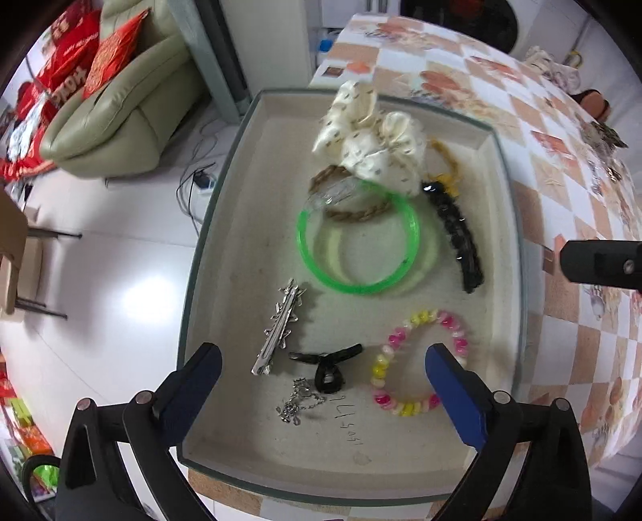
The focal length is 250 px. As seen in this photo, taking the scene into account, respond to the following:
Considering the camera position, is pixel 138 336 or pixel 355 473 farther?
pixel 138 336

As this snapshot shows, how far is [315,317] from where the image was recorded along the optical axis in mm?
153

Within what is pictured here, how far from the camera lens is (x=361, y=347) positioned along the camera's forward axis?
14.1 cm

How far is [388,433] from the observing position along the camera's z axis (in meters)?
0.136

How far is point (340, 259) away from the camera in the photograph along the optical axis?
161 millimetres

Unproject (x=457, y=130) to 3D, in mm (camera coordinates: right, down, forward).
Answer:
(118, -128, 169)

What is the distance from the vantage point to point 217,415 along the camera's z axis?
140 millimetres

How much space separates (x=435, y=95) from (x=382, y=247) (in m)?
0.205

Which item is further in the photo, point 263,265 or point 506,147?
point 506,147

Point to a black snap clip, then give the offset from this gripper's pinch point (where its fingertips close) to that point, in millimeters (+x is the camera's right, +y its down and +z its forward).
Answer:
(452, 232), offset (83, -62, 13)

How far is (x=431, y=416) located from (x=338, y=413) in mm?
64

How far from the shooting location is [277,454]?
0.134 metres

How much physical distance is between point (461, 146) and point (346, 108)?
0.118 m

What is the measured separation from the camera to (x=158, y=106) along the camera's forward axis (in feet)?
1.722

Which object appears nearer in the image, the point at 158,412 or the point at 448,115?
the point at 158,412

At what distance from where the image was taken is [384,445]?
0.134 meters

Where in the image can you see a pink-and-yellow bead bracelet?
[416,361]

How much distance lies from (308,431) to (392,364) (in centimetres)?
7.0

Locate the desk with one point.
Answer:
(562, 168)

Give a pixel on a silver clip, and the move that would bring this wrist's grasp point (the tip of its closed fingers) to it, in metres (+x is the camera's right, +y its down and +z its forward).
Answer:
(277, 328), offset (-0.028, -0.001, 0.017)

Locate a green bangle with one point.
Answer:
[357,240]

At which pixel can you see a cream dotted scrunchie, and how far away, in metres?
[369, 140], 0.130 metres

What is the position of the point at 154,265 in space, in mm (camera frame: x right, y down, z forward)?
(-620, -32, 756)
